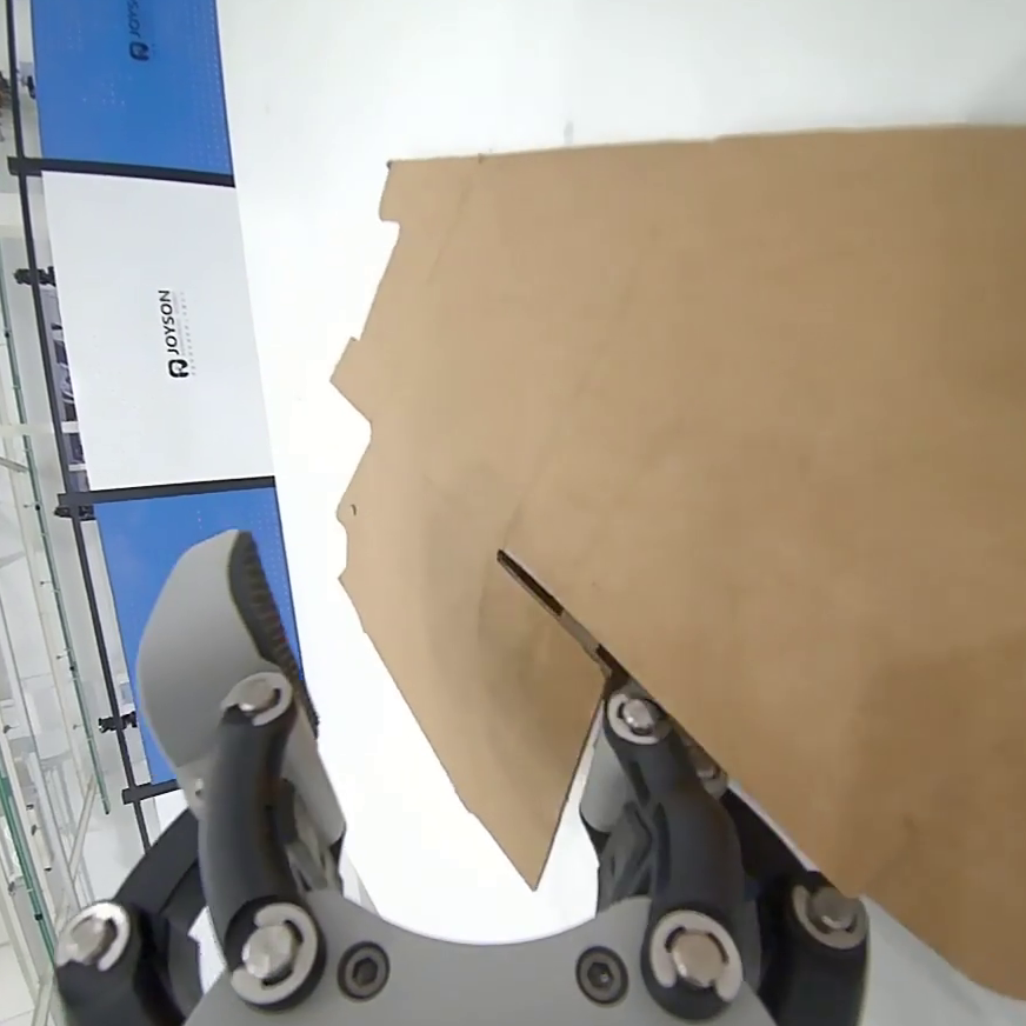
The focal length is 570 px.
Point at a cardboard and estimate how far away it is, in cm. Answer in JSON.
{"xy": [875, 439], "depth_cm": 7.1}
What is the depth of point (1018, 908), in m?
0.062
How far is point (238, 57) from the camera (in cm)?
39.1
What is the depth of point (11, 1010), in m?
4.328
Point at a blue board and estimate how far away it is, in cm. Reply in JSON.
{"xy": [122, 21], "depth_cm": 225.1}
